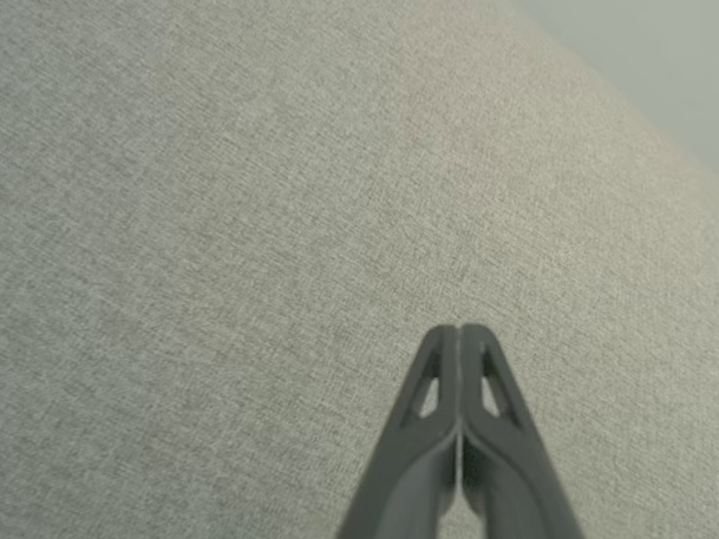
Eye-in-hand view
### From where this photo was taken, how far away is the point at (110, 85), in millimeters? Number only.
193

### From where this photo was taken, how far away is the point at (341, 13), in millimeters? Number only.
267

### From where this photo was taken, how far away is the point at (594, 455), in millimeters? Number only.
196

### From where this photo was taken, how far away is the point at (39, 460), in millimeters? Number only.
143

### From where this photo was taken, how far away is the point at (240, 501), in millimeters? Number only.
154

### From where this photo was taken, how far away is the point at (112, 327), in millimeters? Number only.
160

